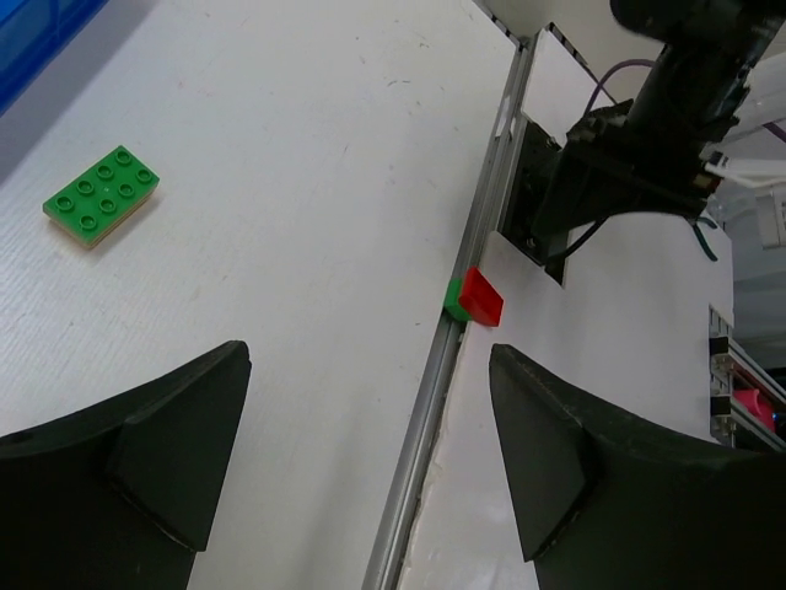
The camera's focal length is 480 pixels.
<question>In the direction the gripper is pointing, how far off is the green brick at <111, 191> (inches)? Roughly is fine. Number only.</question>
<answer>6</answer>
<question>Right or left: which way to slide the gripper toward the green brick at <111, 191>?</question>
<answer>left</answer>
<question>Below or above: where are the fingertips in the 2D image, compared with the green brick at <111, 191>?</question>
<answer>below</answer>
